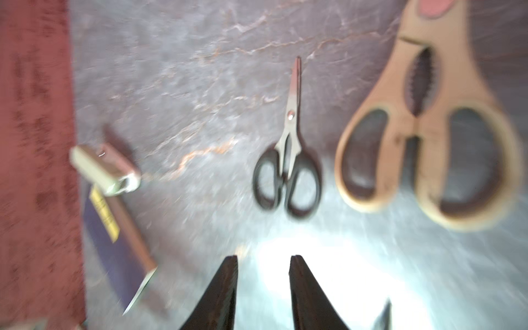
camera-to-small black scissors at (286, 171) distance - 158 mm
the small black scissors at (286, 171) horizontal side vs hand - Right
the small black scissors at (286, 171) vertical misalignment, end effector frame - 11 mm up
